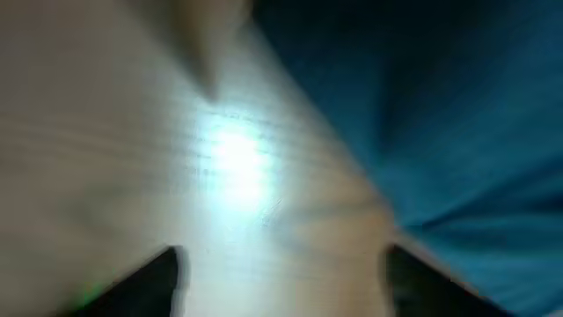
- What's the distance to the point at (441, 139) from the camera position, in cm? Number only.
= 15.8
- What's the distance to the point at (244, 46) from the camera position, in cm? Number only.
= 12.1
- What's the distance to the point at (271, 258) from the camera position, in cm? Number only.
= 19.9
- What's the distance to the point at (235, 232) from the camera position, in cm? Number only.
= 18.1
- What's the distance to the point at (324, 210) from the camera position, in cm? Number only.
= 18.0
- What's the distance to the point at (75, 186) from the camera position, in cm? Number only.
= 14.8
